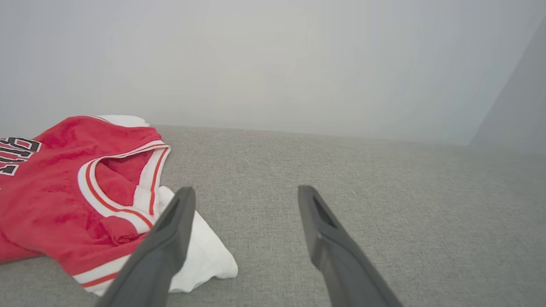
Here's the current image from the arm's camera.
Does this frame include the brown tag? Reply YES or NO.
NO

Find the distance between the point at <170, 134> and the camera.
About 37.4 cm from the camera.

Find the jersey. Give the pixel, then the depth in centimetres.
<44, 200>, 20.4 cm

